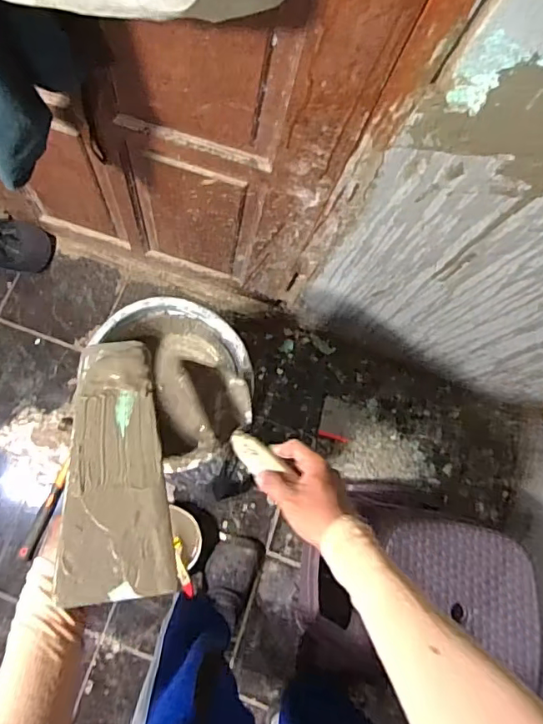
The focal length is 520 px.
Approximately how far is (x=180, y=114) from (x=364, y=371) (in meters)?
0.956

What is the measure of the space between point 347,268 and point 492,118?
0.512 m

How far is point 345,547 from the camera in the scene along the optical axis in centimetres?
53.3

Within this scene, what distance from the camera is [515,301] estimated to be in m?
0.994

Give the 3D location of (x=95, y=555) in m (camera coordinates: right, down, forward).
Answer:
(-0.173, 0.183, 0.516)

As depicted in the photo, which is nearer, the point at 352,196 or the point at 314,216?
the point at 352,196

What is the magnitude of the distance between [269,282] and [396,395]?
0.494 meters

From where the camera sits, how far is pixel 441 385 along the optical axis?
1.550m

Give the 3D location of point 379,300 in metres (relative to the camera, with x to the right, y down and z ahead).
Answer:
(0.236, -0.147, 1.200)

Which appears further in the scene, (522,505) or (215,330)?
(522,505)

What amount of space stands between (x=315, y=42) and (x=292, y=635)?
4.231ft

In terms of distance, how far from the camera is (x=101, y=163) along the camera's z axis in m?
0.978

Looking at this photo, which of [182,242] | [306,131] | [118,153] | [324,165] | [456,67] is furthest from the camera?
[182,242]

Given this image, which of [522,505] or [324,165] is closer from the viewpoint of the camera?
[324,165]

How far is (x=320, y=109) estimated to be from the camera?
65.9 centimetres

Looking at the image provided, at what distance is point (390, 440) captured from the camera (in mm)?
1499

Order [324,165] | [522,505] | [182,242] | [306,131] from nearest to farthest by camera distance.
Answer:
[306,131], [324,165], [182,242], [522,505]

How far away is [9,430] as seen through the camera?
1378 mm

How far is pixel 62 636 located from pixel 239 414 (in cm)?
32.8

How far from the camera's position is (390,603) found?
487mm

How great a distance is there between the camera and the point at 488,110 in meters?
0.592

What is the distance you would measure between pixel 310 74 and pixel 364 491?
1.045m

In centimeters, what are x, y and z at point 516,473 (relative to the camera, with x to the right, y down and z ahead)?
(64.0, 27.9, 153.6)
